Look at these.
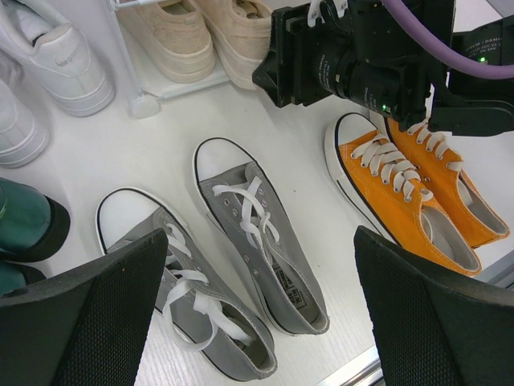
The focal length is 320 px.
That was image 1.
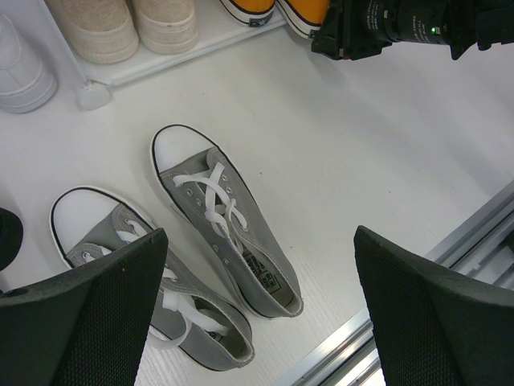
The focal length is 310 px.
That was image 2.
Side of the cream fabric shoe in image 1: left.
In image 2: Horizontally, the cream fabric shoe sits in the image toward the left.
